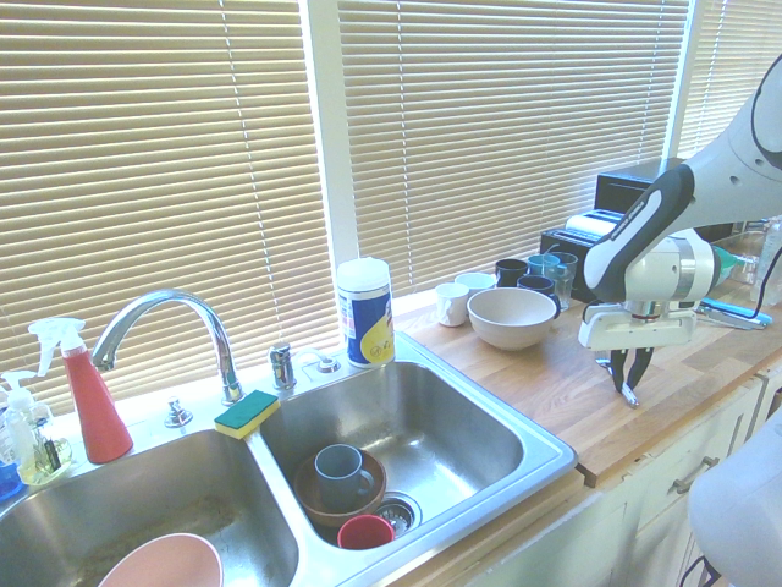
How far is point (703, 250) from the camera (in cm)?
67.2
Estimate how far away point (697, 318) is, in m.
0.826
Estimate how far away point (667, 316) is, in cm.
81.9
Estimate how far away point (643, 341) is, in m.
0.842
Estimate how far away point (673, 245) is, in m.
0.682
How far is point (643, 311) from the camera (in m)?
0.793
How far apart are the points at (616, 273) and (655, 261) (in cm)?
6.0
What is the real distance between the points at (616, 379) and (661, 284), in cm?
27.2
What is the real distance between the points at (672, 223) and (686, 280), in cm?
15.0
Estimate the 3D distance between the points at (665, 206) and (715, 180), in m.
0.056
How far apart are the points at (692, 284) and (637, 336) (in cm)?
18.8
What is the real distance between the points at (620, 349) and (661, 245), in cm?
23.8
